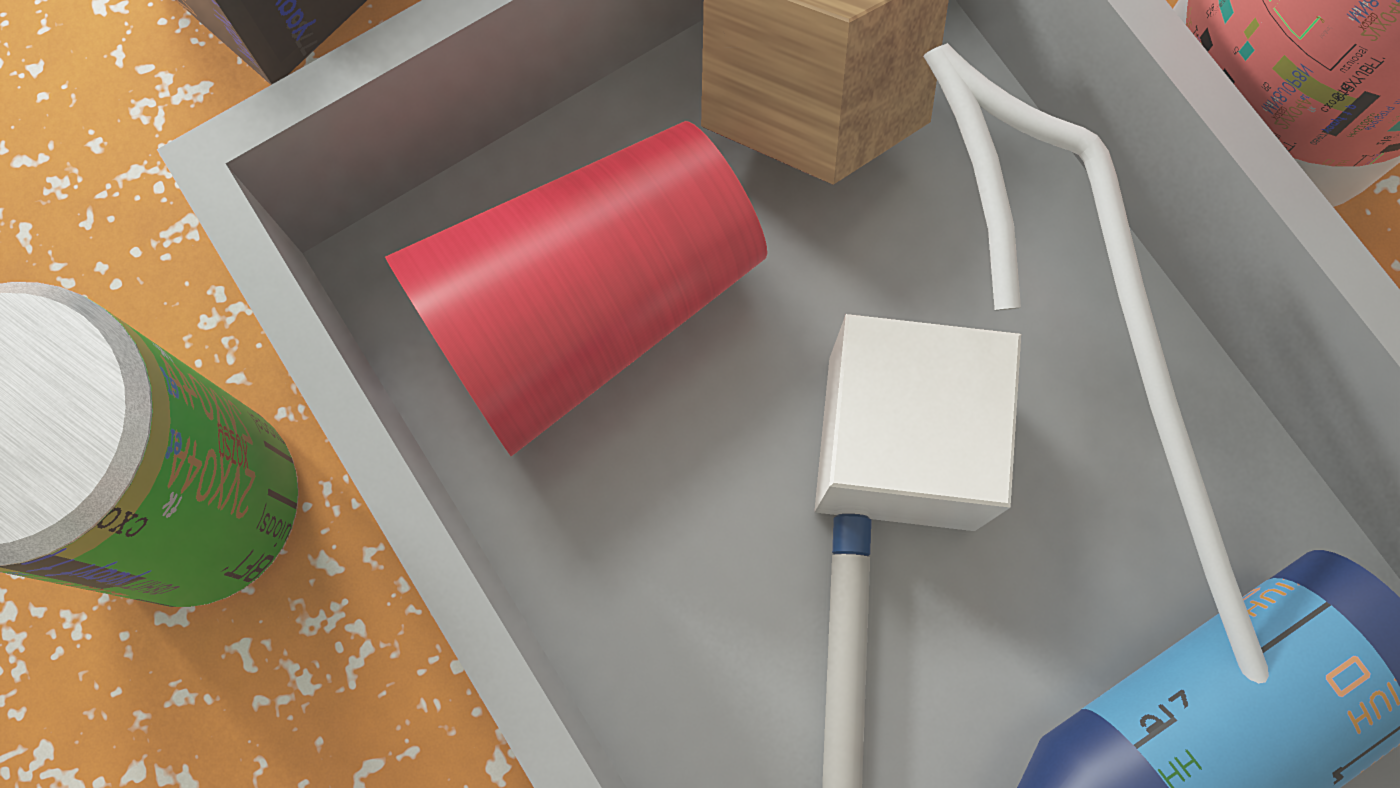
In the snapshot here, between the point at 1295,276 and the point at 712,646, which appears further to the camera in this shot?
the point at 712,646

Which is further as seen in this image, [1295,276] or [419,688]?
[419,688]

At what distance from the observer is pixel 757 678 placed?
39.7 cm

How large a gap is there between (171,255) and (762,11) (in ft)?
0.69

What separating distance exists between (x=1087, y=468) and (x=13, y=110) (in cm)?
37.4

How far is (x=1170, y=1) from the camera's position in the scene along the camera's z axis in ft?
1.49

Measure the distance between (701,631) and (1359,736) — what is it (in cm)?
18.2

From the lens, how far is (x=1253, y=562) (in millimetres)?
406

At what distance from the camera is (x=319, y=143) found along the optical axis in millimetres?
378

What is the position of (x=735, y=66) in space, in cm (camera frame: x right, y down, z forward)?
(1.1, -9.8, 39.2)

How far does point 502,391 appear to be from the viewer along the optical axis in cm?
35.9

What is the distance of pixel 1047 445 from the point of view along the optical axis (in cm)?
41.4

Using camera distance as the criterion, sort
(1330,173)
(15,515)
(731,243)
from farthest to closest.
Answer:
(1330,173)
(731,243)
(15,515)

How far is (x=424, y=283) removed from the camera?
35.7cm

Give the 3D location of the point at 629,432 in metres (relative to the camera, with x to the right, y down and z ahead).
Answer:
(-0.022, 0.012, 0.415)

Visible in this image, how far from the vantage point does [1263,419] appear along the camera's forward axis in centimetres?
41.6

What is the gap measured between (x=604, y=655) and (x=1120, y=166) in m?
0.22
